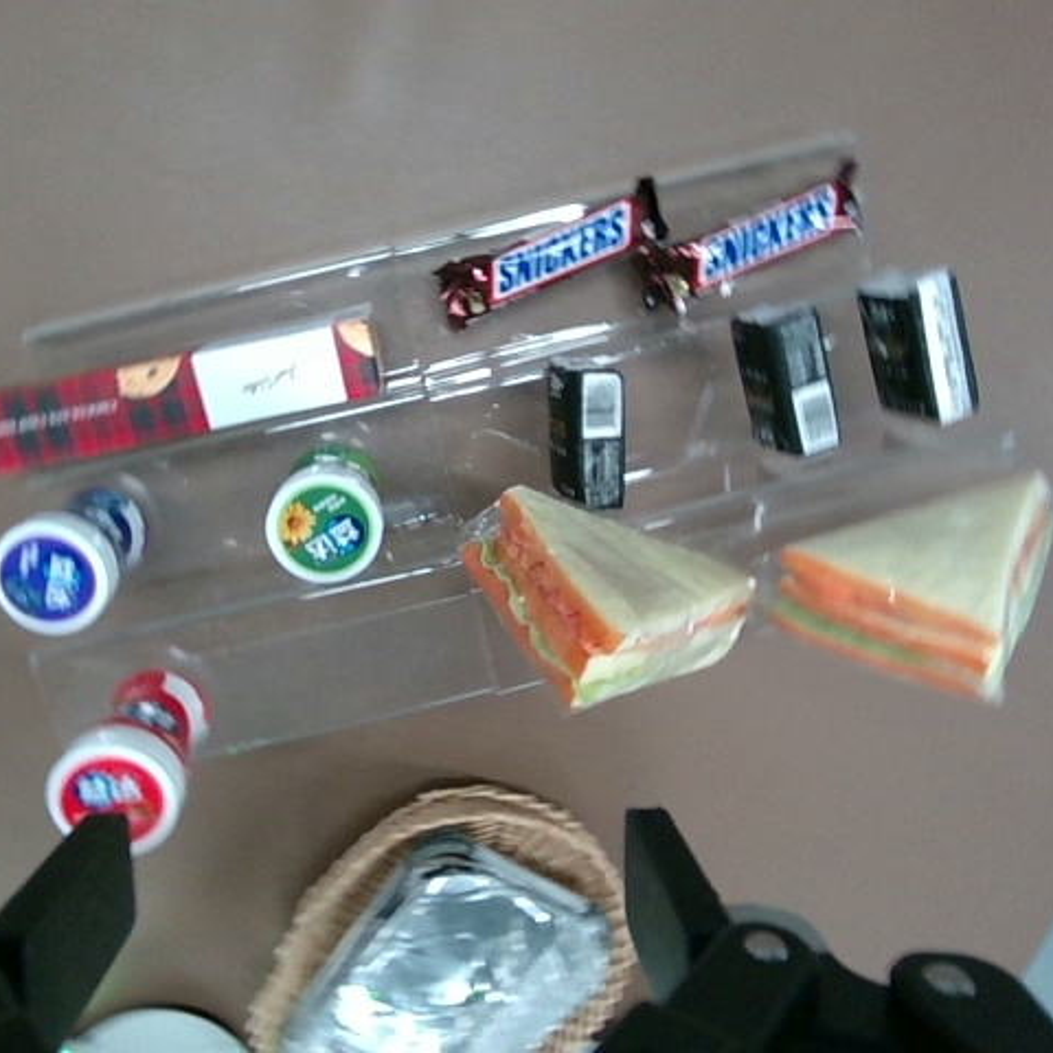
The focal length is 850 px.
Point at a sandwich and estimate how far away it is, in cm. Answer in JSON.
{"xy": [924, 573], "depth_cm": 36.7}
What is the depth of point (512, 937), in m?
0.599
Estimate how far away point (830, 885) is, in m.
0.669
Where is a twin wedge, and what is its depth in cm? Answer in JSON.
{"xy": [608, 593], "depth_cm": 34.1}
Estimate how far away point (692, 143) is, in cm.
52.1
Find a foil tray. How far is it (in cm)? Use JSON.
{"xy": [444, 955], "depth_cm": 60.0}
